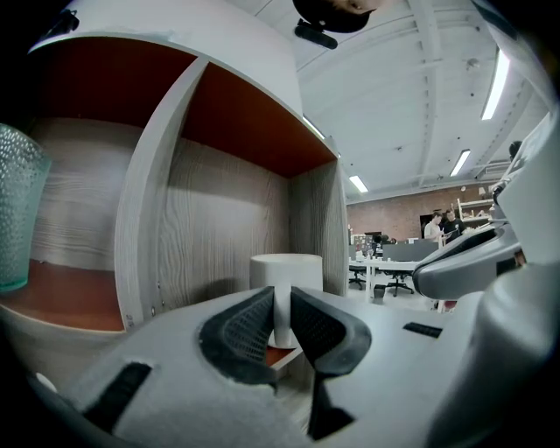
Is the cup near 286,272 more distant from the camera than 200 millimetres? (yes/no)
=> No.
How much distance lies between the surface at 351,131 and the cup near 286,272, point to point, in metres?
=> roughly 2.623 metres
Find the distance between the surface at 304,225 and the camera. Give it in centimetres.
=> Close to 27.3 centimetres.
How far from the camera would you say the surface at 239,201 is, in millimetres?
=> Close to 222 millimetres.
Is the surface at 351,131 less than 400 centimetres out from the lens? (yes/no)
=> Yes.
